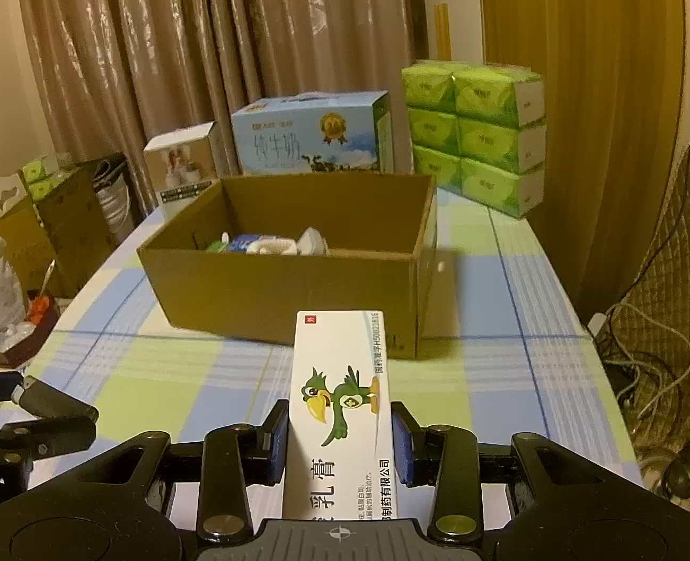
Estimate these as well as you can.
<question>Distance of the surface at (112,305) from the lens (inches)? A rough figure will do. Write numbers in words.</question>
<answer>Twenty-two inches</answer>
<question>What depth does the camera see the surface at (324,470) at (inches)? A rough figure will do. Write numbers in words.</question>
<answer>Four inches</answer>
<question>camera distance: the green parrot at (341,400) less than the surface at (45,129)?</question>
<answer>Yes</answer>
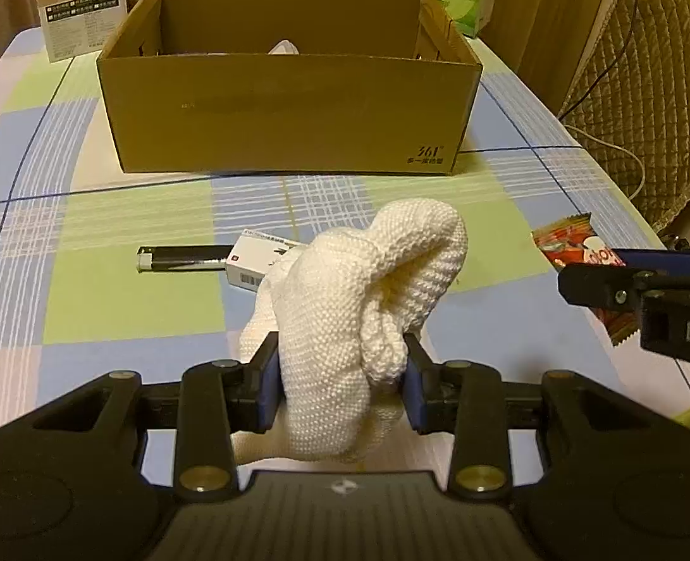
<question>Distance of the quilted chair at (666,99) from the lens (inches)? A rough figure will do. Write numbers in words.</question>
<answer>Twenty-eight inches</answer>
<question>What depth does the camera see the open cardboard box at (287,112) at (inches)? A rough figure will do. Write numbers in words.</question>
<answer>Fifteen inches</answer>
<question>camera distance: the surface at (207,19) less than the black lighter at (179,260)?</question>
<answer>No</answer>
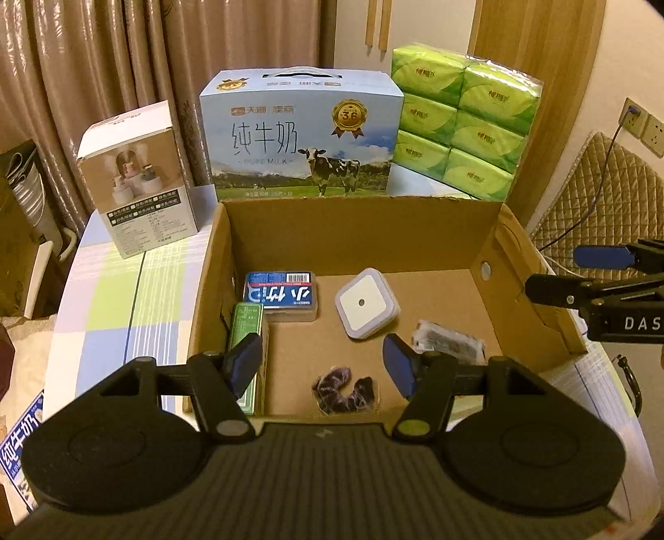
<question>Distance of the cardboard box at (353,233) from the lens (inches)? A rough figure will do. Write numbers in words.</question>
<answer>Fourteen inches</answer>
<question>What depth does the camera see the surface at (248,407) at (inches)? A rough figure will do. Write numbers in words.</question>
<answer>Nine inches</answer>
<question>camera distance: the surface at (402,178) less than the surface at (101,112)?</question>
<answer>Yes</answer>
